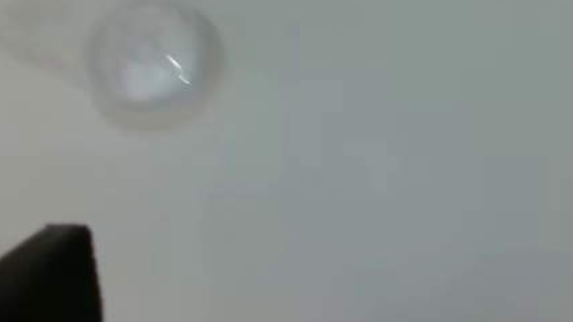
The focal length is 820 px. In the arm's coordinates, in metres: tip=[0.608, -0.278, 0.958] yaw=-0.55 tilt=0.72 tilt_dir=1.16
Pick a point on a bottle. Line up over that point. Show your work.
Bottle: at (83, 0)
Where the gripper would land: (445, 294)
Error right in the picture ≈ -0.180 m
Error up in the picture ≈ 0.146 m
Picture right, in the arm's axes = (cos(yaw), sin(yaw)) = (cos(-0.55), sin(-0.55)) = (0.853, -0.523)
Picture up, in the arm's axes = (-sin(yaw), cos(yaw)) = (0.523, 0.853)
Move = error right * picture right + error up * picture up = -0.180 * (0.853, -0.523) + 0.146 * (0.523, 0.853) = (-0.077, 0.219) m
Goal = tip + move = (0.608, -0.278) + (-0.077, 0.219) = (0.531, -0.059) m
Length of the move = sqrt((-0.077)^2 + 0.219^2) = 0.232 m
Lined up already (within 0.02 m)? 0.232 >= 0.02, so no
